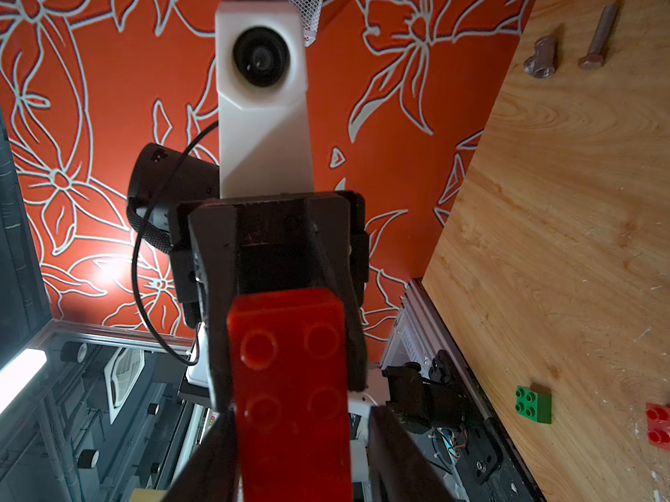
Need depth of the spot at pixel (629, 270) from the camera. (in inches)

13.7

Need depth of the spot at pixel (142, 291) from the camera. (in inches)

30.8

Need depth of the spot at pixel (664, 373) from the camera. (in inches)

12.2

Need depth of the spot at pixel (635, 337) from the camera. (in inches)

13.2

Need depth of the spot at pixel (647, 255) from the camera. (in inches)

13.2

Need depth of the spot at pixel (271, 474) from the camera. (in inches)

3.0

